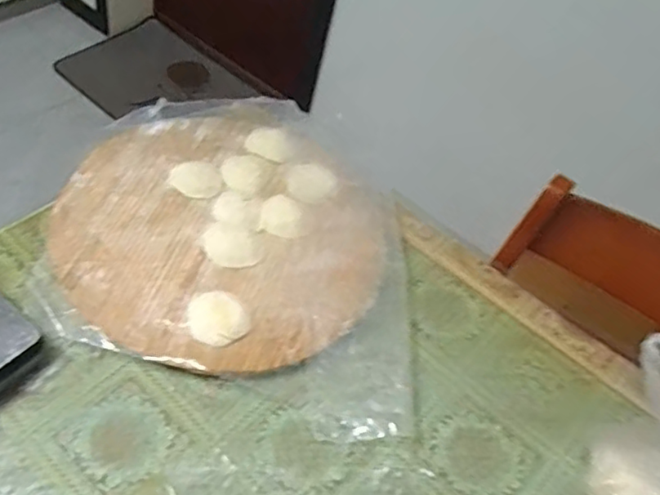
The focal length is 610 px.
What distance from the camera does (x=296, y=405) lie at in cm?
62.3

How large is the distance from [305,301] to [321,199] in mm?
160

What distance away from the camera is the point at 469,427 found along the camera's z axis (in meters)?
0.66

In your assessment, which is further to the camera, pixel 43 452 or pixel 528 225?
pixel 528 225

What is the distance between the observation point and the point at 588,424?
68.3cm

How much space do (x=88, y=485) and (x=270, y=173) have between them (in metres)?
0.44

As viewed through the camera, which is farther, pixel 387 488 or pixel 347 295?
pixel 347 295

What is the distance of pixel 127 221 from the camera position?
71.2 cm

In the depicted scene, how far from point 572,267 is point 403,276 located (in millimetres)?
235

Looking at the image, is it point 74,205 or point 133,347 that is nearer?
point 133,347

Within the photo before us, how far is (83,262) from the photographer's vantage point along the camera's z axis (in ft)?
2.15

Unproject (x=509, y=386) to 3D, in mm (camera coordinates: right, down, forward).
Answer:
(197, 157, 702)

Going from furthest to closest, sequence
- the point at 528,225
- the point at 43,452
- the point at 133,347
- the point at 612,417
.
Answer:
1. the point at 528,225
2. the point at 612,417
3. the point at 133,347
4. the point at 43,452

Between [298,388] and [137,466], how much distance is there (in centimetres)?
18.1

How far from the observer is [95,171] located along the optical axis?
0.75 meters

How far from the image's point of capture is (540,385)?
2.332ft

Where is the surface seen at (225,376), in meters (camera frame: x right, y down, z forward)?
(-0.110, 0.136, 0.620)

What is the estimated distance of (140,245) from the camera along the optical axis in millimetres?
692

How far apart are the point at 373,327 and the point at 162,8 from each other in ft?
6.34

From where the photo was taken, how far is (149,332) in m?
0.62

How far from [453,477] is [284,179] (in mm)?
412

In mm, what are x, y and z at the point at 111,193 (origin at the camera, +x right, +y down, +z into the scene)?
(-274, -69, 736)

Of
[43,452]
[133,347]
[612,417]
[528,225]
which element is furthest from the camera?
[528,225]
